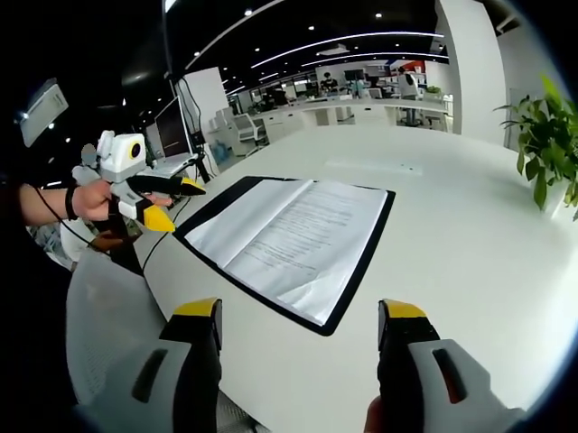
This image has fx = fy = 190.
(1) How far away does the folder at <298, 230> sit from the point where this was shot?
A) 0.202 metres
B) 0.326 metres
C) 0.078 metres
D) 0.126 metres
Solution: B
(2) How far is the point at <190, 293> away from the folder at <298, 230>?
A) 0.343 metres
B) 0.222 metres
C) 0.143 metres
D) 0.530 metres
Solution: B
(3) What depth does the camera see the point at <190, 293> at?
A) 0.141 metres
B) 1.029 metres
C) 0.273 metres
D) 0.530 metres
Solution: C
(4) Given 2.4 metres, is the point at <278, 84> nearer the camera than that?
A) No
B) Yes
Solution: A
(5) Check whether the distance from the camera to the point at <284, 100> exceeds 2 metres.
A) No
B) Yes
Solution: B
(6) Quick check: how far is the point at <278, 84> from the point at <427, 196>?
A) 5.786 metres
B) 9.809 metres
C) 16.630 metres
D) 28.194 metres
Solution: A
